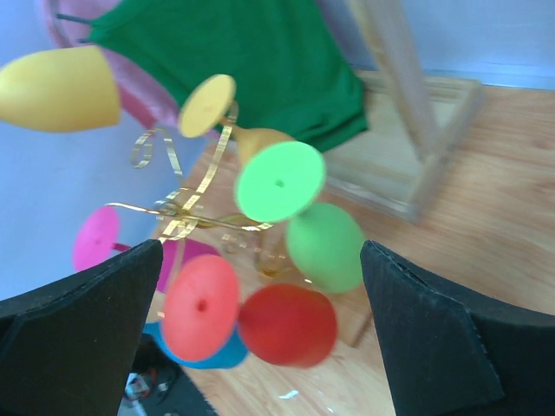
is pixel (115, 158) behind pixel (88, 356) depth-wise
Answer: yes
is pixel (97, 135) behind pixel (19, 93) depth-wise
Answer: yes
is pixel (360, 20) behind pixel (365, 169) depth-wise
Answer: no
What's the camera's distance to pixel (266, 89)?
Answer: 0.643 m
Please compute the straight-line distance between pixel (97, 135) and pixel (365, 169).
Answer: 0.618 m
